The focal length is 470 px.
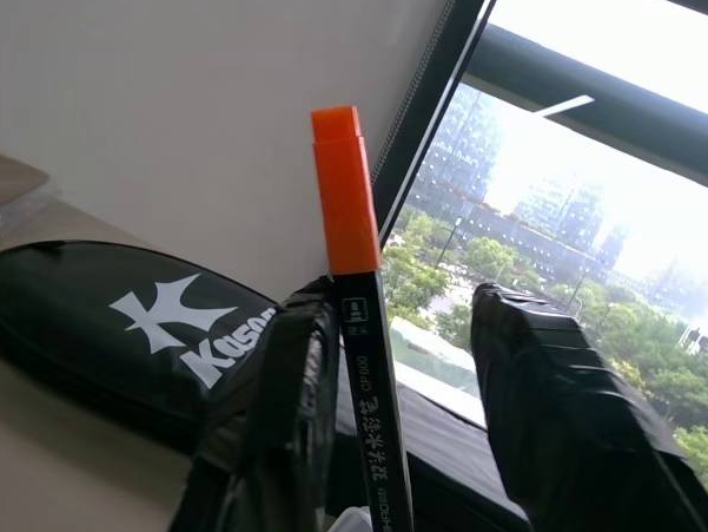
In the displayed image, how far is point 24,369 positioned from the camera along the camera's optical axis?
0.769ft

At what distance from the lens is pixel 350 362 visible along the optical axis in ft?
0.32

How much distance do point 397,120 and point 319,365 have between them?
621mm

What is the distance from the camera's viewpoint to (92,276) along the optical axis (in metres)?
0.29

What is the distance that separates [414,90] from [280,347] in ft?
2.03

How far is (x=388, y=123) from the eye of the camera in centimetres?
63.6

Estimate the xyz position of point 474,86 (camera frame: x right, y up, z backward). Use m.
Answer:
(0.207, 0.308, -0.793)

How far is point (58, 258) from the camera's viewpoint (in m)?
0.30

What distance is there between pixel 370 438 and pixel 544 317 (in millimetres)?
48

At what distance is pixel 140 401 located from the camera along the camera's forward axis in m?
0.22

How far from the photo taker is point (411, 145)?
2.078 feet

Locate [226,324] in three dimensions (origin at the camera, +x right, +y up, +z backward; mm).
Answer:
(-82, -38, -299)

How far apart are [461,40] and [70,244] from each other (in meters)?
0.52

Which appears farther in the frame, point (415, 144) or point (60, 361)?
point (415, 144)

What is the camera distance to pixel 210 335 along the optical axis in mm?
278

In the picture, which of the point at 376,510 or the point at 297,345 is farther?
the point at 376,510

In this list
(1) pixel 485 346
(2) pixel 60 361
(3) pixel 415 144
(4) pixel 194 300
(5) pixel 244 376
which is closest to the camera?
(5) pixel 244 376

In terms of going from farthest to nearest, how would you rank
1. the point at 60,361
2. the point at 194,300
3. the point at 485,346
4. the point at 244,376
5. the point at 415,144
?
the point at 415,144
the point at 194,300
the point at 60,361
the point at 485,346
the point at 244,376

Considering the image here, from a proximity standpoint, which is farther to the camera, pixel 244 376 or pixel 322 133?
pixel 322 133

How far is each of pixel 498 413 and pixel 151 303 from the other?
25.9cm

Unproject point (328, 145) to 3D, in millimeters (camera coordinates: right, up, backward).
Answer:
(-5, 23, -89)

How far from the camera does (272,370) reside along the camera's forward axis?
63 millimetres
